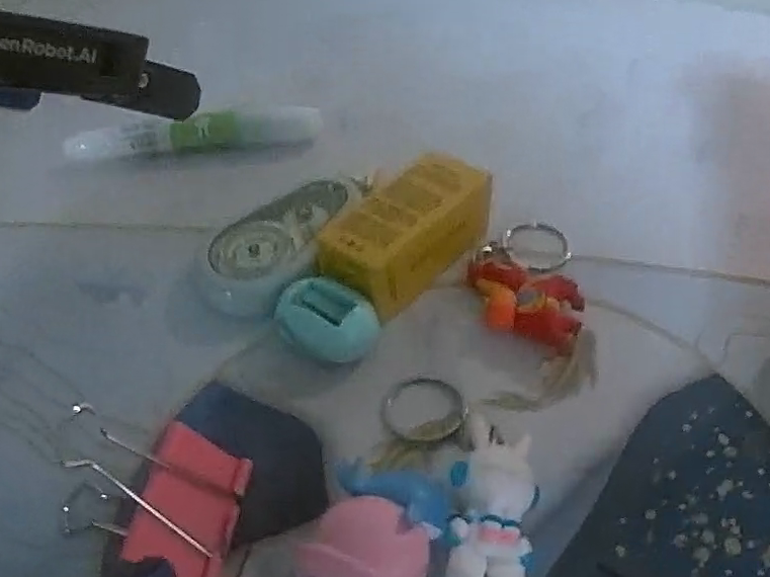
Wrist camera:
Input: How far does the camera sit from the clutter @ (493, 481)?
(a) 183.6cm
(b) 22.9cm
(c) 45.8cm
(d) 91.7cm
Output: b
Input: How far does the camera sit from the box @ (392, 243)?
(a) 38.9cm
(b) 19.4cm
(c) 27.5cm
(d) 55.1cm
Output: c
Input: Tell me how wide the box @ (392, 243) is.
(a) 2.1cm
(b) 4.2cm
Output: b
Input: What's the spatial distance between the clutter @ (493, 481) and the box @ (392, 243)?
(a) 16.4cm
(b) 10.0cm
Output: b
